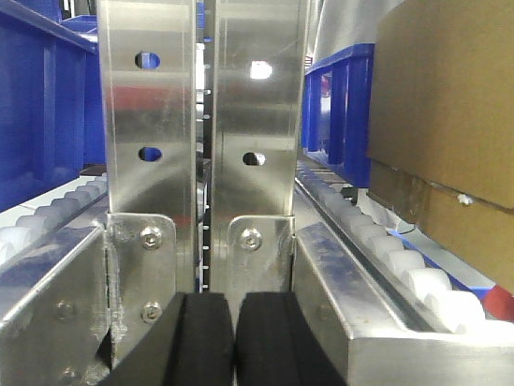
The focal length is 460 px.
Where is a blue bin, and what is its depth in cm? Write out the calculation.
Position in the image: (337, 81)
Edges: (335, 171), (339, 52)
Apparent size = √((339 - 335)² + (171 - 52)²) = 119 px
True size ≈ 16.4 cm
Depth = focal length · true size / apparent size = 460 · 16.4 / 119 = 63.4 cm
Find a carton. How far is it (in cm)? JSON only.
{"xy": [452, 146], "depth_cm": 34.7}
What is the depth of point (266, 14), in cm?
22.5
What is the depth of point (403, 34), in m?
0.444
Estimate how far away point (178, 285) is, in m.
0.265
